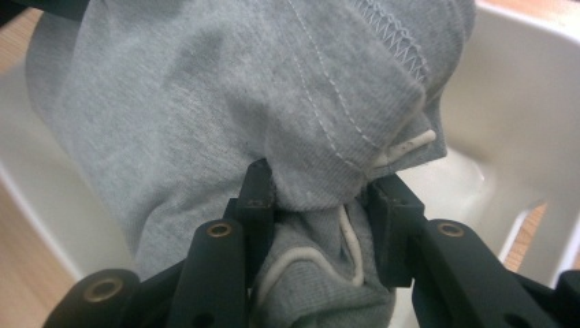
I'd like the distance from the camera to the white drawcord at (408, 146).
82mm.
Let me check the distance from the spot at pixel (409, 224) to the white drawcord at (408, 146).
21mm.
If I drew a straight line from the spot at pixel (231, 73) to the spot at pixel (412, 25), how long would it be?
52mm.
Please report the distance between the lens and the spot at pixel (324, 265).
78mm.
